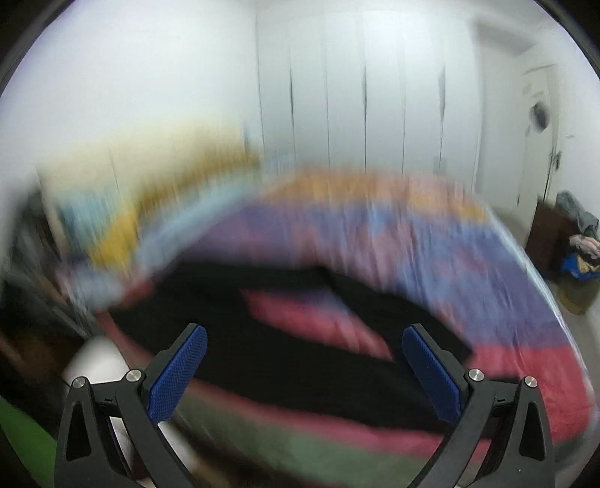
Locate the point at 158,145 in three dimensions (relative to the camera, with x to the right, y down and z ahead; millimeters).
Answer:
(-847, -660, 1035)

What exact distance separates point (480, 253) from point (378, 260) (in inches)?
15.18

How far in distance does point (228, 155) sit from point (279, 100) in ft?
4.08

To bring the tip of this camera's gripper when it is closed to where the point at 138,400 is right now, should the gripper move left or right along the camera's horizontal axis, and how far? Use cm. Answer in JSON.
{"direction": "left", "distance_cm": 5.7}

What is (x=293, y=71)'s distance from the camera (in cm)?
186.4

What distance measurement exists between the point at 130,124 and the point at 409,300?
1483mm

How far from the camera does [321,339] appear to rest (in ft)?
1.35

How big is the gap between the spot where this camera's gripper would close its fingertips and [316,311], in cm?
36.1

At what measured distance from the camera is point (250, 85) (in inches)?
75.10

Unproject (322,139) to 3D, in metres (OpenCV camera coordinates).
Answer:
(0.204, -1.259, 2.219)

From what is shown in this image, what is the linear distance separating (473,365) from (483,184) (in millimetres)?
2665

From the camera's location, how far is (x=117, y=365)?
349mm

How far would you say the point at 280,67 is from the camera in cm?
186.9

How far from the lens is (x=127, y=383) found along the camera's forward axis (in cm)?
5.8

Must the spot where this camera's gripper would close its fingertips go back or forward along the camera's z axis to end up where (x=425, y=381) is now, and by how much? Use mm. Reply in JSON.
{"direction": "back", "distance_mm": 48}

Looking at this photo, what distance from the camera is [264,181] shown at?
139.5 cm

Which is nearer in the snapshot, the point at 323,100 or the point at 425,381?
the point at 425,381

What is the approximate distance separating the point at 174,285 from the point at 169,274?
71 mm

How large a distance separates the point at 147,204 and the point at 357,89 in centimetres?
210.5

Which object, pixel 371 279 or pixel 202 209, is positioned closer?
pixel 371 279

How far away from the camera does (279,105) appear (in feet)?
7.01

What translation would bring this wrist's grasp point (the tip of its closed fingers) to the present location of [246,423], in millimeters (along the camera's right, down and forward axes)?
(-84, 204, 136)

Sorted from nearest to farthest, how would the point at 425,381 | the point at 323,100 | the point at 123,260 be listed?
the point at 425,381, the point at 123,260, the point at 323,100

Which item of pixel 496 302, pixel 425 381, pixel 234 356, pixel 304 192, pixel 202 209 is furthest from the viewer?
pixel 304 192

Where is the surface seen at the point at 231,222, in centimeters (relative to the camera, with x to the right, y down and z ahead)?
(-28.8, -14.2, 89.0)

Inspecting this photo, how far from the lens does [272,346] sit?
386mm

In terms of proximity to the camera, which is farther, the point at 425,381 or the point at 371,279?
the point at 371,279
